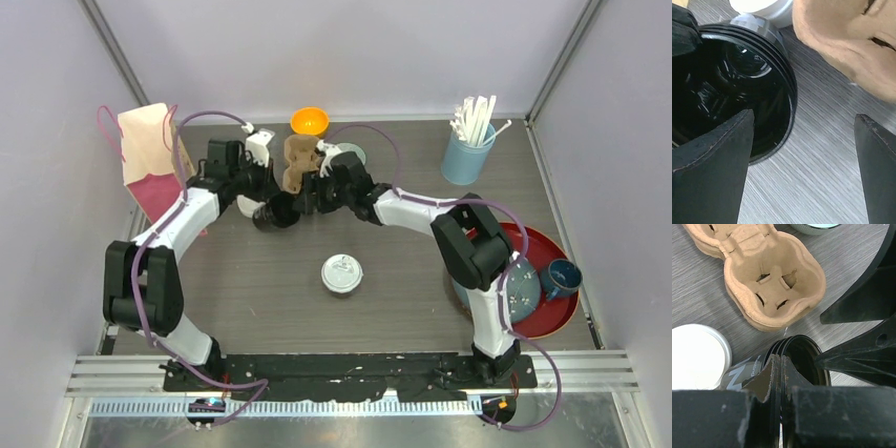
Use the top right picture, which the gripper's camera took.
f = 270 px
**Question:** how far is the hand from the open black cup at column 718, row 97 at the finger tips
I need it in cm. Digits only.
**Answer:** 6.3

